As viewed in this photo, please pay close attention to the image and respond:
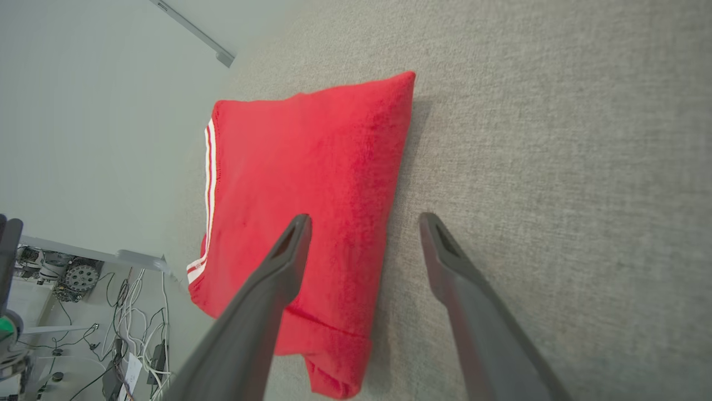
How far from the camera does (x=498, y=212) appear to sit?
10.7 cm

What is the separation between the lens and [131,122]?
3.069ft

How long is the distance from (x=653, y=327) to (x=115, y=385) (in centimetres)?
156.9

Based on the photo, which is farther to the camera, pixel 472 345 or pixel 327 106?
pixel 327 106

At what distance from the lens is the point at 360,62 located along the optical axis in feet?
0.647

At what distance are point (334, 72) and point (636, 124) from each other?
0.184 metres

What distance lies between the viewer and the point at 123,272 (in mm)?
1485

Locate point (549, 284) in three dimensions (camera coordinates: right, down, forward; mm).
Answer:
(65, 29, 91)

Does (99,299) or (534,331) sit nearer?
(534,331)

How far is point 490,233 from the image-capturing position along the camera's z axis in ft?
0.351

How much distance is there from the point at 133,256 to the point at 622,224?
4.246ft

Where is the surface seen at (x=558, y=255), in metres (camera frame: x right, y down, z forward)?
(0.069, 0.019, 0.091)

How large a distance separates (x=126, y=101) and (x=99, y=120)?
0.105 meters

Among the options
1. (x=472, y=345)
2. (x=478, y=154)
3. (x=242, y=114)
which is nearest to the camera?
(x=472, y=345)

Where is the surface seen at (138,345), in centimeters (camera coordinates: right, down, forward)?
(-86.9, 58.4, 106.2)

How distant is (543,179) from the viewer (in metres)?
0.100

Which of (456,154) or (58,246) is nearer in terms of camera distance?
(456,154)

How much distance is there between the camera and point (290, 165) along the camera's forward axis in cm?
15.4

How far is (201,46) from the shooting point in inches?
41.82

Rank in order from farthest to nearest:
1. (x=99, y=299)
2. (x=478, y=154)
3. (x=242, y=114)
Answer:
(x=99, y=299), (x=242, y=114), (x=478, y=154)

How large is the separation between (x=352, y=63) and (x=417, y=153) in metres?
0.108

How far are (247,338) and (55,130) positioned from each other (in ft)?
3.890

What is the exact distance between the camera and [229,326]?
62 millimetres
